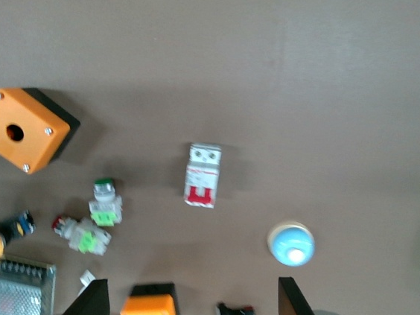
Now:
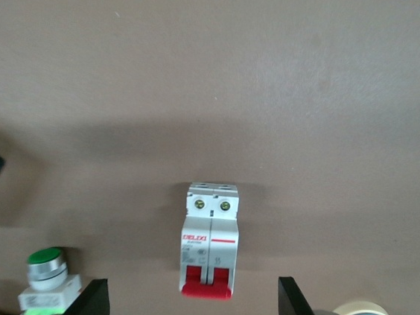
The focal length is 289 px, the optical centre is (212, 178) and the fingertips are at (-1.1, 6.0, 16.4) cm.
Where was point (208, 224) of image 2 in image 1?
[203, 165]
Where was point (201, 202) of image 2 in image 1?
[198, 152]
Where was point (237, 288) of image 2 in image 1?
[217, 209]
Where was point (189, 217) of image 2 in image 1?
[191, 160]
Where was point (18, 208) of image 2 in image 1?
[87, 152]
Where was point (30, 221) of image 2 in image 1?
[93, 161]
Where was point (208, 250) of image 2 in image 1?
[201, 178]
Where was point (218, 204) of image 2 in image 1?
[209, 154]
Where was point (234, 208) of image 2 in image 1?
[218, 157]
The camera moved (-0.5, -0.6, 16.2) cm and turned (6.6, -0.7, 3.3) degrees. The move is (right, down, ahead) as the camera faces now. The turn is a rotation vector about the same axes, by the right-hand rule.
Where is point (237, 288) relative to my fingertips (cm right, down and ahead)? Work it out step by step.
Match in image 1: (217, 209)
Lens distortion: small
With the camera's turn undone = (217, 209) rotated by (-6.6, 0.7, -3.3) degrees = (223, 243)
Parallax in y = 243 - 288 = -45 px
Pixels from centre = 243 - 178 = 65 px
Depth = (focal length * move down - pixels from centre * move ahead) / parallax = (289 * (-0.6) - 65 * 16.2) / (-45) = (-173.4 - 1053) / (-45) = -1226.4 / (-45) = 27.3 cm
Right of the camera = (x - centre x) * depth / focal length = (237 - 212) * 27.3 / 289 = 2.4 cm
Down from the camera = (y - centre y) * depth / focal length = (288 - 178) * 27.3 / 289 = 10.4 cm
From the fingertips = (right, down, depth) - fingertips = (2.4, 10.4, 27.3) - (-1.1, 6.0, 16.4) = (3.5, 4.4, 10.9) cm
If I closed now, would that point be between the fingertips? no
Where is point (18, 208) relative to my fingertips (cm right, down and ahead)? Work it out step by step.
Match in image 1: (87, 152)
Lens distortion: small
With the camera's turn undone = (87, 152) rotated by (-6.6, 0.7, -3.3) degrees = (91, 192)
Parallax in x = 91 - 18 = 73 px
Pixels from centre = 91 - 212 = -121 px
Depth = (focal length * move right - pixels from centre * move ahead) / parallax = (289 * (-0.5) - (-121) * 16.2) / 73 = (-144.5 - (-1960.2)) / 73 = 1815.7 / 73 = 24.9 cm
Right of the camera: about -16.9 cm
Down from the camera: about 2.6 cm
From the fingertips = (right, down, depth) - fingertips = (-16.9, 2.6, 24.9) - (-1.1, 6.0, 16.4) = (-15.8, -3.4, 8.5) cm
If I closed now, would that point be between the fingertips? no
